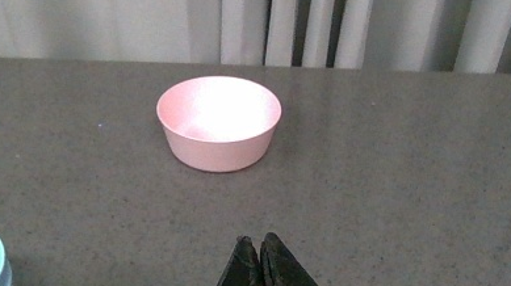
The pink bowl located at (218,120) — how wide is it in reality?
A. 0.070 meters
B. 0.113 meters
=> B
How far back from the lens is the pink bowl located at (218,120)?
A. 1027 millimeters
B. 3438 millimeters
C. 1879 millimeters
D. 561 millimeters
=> D
